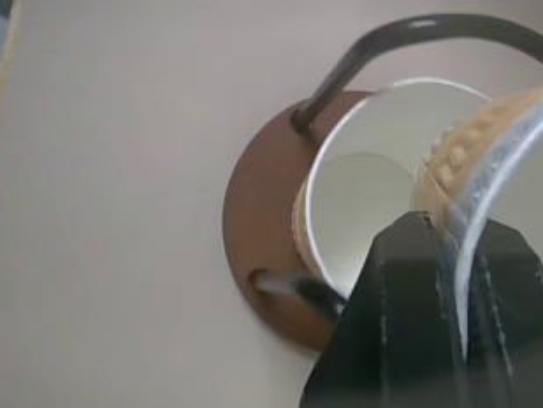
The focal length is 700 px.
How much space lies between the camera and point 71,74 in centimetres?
27.5

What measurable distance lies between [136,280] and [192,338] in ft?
0.100

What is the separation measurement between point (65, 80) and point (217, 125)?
0.059 meters

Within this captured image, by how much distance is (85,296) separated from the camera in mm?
270

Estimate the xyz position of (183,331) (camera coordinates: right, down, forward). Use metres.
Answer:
(-0.032, 0.048, 0.271)

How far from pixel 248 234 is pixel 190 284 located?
29mm

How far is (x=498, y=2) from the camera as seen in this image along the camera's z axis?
297mm

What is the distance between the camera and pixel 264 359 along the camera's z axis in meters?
0.272

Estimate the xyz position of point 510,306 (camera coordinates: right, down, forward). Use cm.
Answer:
(2.4, 1.0, 6.8)

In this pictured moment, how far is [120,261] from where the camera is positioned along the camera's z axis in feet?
0.893

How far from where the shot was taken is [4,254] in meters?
0.270

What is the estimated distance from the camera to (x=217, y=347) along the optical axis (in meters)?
0.272

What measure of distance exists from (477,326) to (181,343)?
0.212 metres

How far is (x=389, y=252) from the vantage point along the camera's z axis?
0.079 m

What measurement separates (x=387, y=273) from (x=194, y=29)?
0.224m

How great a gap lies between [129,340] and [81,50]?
0.112 meters

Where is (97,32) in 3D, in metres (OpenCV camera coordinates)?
(-0.066, -0.067, 0.277)

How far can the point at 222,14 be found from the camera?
28.3cm
